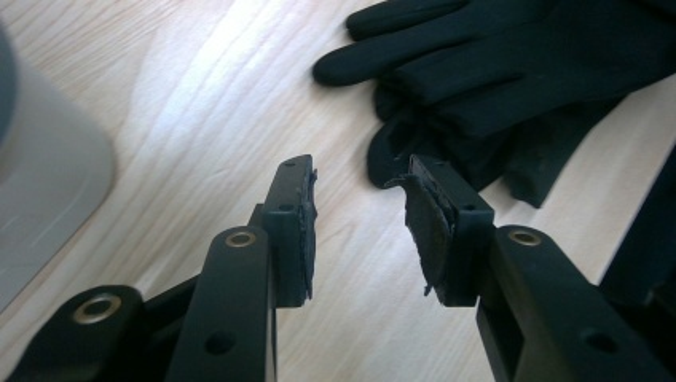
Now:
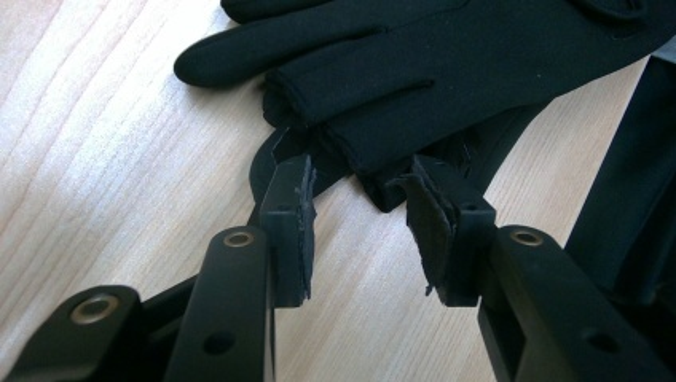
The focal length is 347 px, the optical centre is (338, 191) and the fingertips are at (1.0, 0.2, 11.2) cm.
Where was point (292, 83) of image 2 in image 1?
[411, 76]
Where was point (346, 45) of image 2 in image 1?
[449, 50]
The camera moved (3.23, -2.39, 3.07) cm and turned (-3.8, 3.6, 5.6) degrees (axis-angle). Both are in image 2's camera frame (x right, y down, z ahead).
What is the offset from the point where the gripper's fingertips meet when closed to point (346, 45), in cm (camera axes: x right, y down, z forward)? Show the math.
Same point in image 1: (449, 50)
Lens distortion: small
With the camera's turn undone = (449, 50) rotated by (3.8, -3.6, -5.6) degrees = (413, 16)
Disparity in x = 413 - 346 = 67 px
Pixels from centre = 413 - 338 = 75 px
Depth = (focal length · move right - pixels from centre · move ahead) / disparity = (347 · 3.23 - 75 · 3.07) / 67 = (1120.81 - 230.25) / 67 = 890.56 / 67 = 13.3 cm
Right of the camera = (x - centre x) · depth / focal length = (346 - 338) · 13.3 / 347 = 0.3 cm
Down from the camera = (y - centre y) · depth / focal length = (45 - 191) · 13.3 / 347 = -5.6 cm
From the fingertips = (right, down, depth) - fingertips = (0.3, -5.6, 13.3) - (1.0, 0.2, 11.2) = (-0.7, -5.8, 2.1) cm
If I closed now, would that point be between the fingertips? no
